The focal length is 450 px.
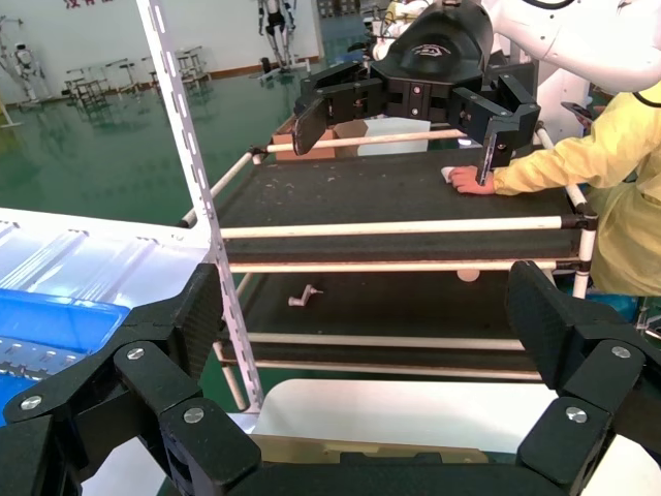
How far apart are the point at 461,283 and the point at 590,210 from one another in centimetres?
55.9

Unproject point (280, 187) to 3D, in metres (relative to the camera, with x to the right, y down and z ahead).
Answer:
(-0.164, -0.199, 1.487)

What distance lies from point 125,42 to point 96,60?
0.492 m

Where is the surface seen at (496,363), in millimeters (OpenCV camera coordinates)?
(466, 324, 1249)

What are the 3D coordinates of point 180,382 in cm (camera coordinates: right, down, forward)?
(-3.2, 2.9, 9.5)

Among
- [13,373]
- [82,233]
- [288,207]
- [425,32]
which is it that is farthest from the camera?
[288,207]

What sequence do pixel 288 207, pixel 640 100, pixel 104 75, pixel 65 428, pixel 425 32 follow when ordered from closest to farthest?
pixel 65 428, pixel 425 32, pixel 640 100, pixel 288 207, pixel 104 75

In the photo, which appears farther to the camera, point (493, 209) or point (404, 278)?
point (404, 278)

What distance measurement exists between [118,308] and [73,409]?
1.279 ft

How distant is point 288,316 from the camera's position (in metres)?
1.455

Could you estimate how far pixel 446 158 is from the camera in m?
1.515

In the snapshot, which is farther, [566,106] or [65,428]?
[566,106]

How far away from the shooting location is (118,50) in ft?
19.892

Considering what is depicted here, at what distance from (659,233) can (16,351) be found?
122.5cm

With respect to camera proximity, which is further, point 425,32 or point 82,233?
point 82,233

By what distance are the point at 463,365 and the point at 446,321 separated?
0.148 m

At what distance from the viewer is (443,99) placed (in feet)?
0.966

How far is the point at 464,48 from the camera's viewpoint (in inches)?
11.72

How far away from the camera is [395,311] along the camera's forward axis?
1.426 metres

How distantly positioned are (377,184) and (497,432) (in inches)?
33.67

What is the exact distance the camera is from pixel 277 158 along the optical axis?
5.727 ft

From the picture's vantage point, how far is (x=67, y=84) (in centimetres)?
627.6

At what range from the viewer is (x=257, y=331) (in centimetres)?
141.2
